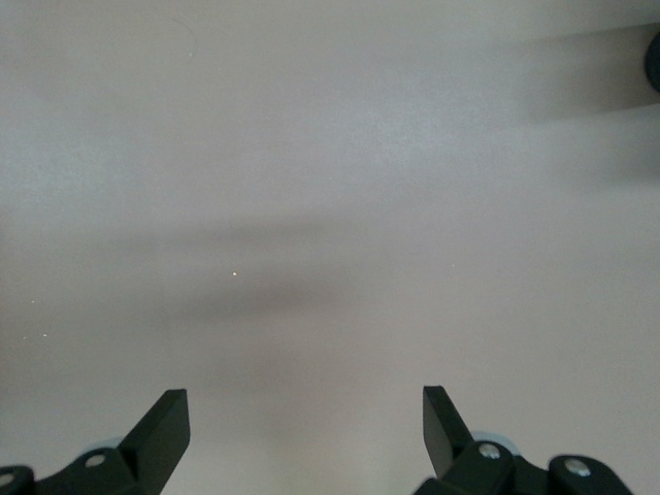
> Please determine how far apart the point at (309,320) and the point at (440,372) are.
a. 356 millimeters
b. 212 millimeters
b. 212 millimeters
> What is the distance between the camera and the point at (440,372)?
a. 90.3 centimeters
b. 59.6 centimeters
b. 59.6 centimeters
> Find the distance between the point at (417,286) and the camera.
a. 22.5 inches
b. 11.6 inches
a. 22.5 inches
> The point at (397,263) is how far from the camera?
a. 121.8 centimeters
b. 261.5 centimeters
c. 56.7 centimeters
c. 56.7 centimeters
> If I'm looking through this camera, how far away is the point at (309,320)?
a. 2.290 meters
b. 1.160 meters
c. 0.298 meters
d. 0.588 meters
d. 0.588 meters
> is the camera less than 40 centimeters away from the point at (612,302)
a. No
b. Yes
a. No
